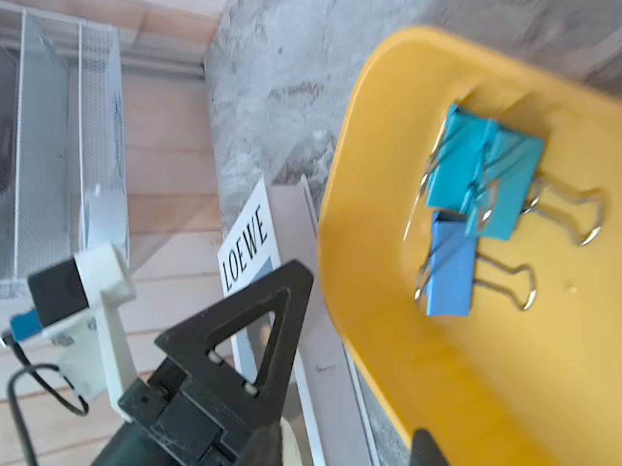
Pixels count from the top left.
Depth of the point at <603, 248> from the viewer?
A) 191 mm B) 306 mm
A) 191 mm
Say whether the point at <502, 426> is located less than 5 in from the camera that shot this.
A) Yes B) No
B) No
